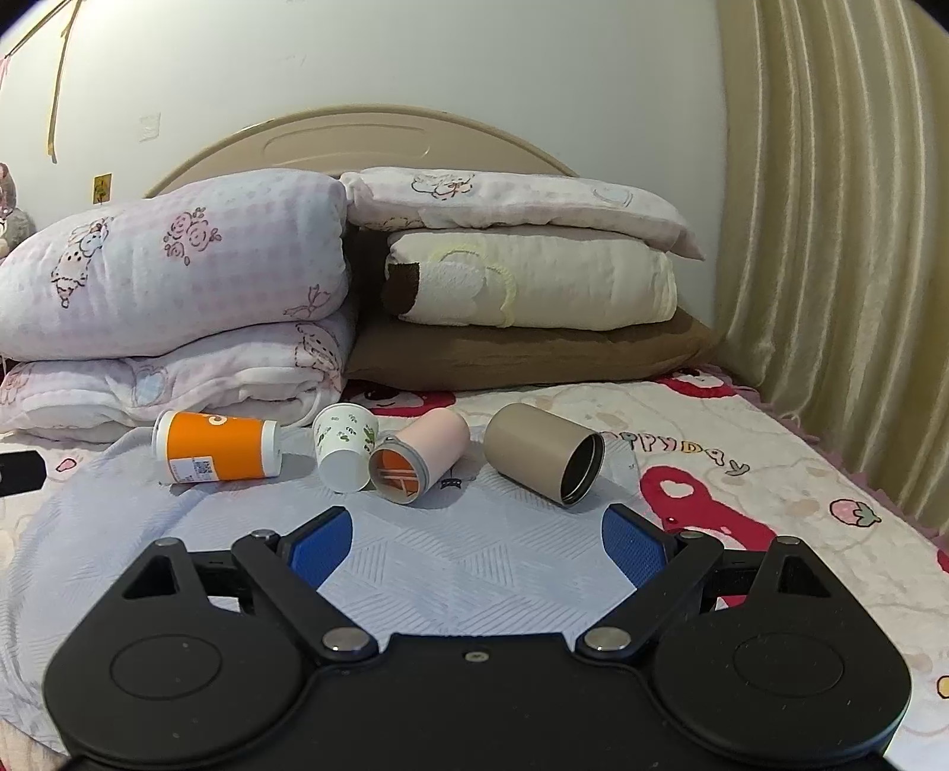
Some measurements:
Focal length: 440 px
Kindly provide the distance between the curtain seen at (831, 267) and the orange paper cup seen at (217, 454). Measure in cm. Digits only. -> 121.9
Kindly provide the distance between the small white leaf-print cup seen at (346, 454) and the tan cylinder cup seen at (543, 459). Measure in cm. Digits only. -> 18.4
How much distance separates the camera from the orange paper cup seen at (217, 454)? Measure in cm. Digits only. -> 39.3
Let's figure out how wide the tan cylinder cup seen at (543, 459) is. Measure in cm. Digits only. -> 7.7
